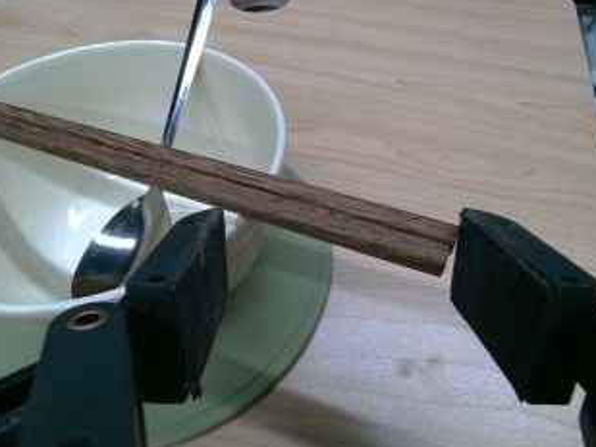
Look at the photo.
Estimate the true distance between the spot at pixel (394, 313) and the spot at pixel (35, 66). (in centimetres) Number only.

17.0

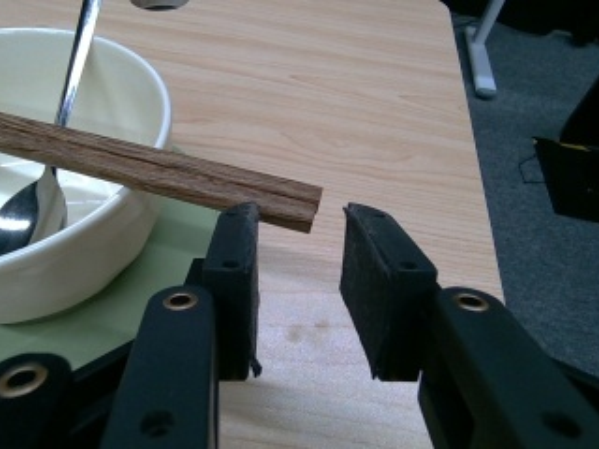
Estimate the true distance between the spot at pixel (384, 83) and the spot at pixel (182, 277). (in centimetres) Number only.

20.1

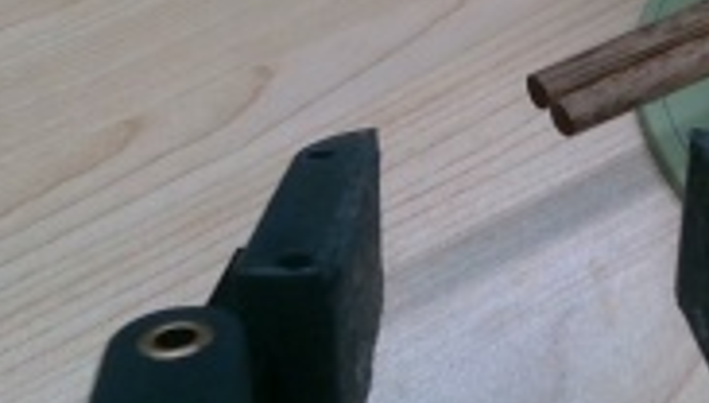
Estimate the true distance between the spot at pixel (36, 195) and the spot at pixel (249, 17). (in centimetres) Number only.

7.1

